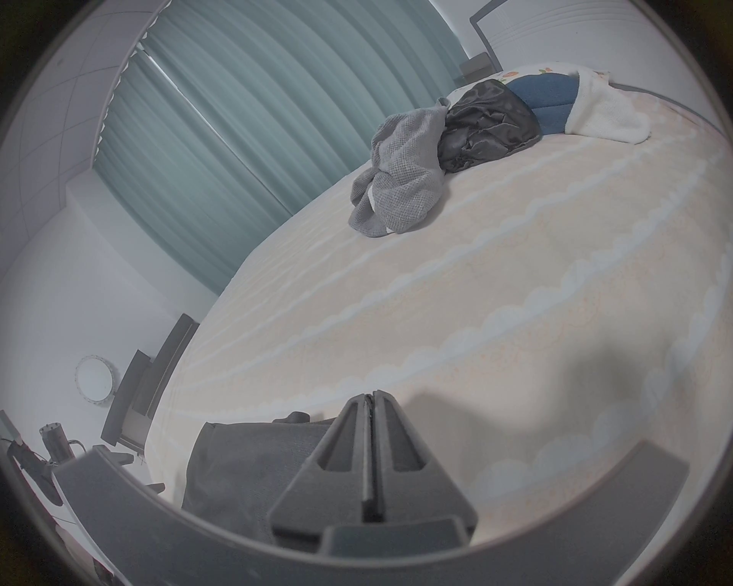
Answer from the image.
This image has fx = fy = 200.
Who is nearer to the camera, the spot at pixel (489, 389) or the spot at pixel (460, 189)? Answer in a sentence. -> The nearer one is the spot at pixel (489, 389).
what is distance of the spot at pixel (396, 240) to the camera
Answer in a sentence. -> I'd say 8.9 inches.
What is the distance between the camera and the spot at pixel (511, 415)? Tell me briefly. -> Looks like 2.8 inches.
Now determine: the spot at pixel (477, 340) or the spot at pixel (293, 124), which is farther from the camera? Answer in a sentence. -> The spot at pixel (293, 124) is further.
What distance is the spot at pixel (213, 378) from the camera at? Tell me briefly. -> Somewhere near 12.2 inches.
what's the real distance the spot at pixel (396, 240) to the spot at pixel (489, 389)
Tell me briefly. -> Close to 7.2 inches.
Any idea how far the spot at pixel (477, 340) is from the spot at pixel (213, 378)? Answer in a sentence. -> The distance is about 17.4 inches.
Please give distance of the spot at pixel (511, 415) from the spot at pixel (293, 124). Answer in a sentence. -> The distance is about 64.0 inches.
